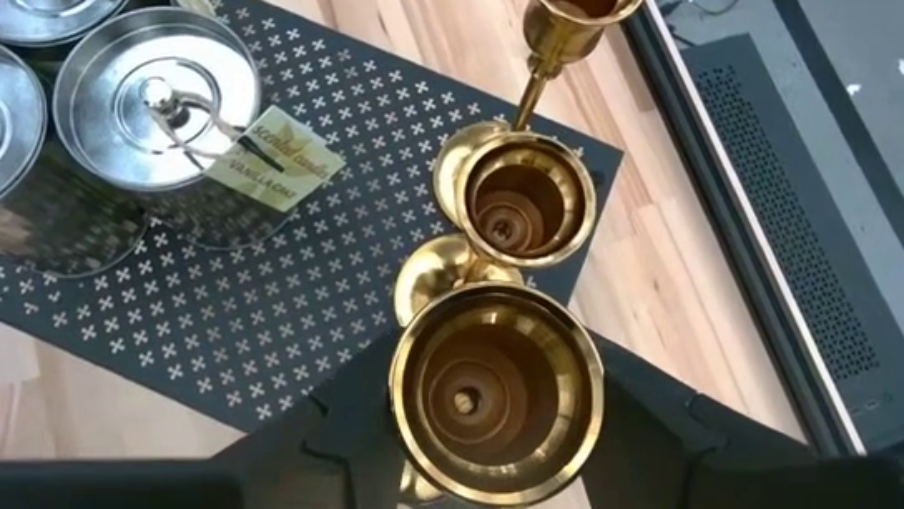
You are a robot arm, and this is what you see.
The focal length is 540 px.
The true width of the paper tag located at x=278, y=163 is 1.4 inches.
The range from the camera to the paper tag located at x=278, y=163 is 7.9 inches.
